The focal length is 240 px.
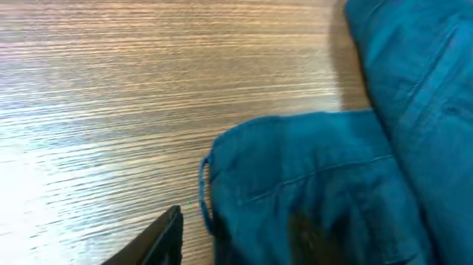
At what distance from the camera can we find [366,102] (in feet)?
0.60

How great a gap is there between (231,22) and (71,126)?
126 mm

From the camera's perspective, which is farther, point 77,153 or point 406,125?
point 406,125

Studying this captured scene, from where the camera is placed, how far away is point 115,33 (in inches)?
6.09

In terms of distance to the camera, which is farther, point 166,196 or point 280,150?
point 280,150

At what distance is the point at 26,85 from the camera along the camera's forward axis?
135 mm

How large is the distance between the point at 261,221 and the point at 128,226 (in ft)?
0.24

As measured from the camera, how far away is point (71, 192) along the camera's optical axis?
0.12 metres

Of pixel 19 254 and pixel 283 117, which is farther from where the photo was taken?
pixel 283 117

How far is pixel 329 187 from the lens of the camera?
0.503ft

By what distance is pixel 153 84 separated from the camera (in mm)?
151

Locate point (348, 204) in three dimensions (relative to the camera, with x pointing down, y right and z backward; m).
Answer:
(0.045, 0.070, -0.151)

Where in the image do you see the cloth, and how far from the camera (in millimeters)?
(332, 184), 154 millimeters

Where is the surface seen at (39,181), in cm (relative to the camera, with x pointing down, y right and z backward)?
(2.5, -10.3, -12.4)

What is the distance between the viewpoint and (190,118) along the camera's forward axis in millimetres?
151

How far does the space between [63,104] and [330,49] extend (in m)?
0.19

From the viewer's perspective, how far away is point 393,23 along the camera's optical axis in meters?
0.17

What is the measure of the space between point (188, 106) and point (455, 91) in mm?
165
